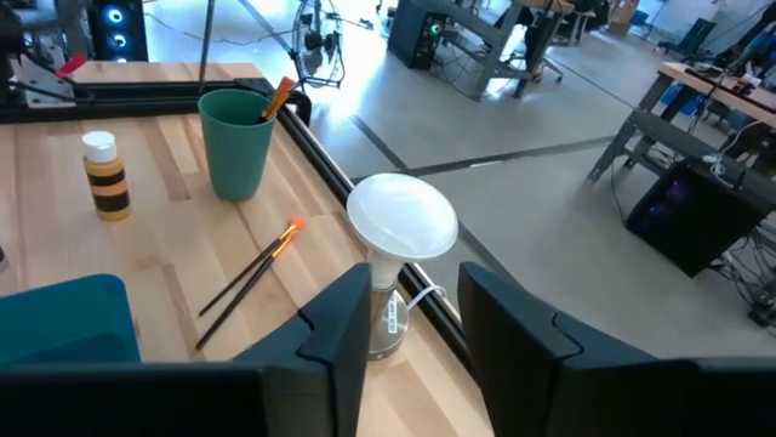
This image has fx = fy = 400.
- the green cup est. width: 0.079 metres
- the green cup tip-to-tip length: 0.138 metres
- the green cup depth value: 0.455 metres
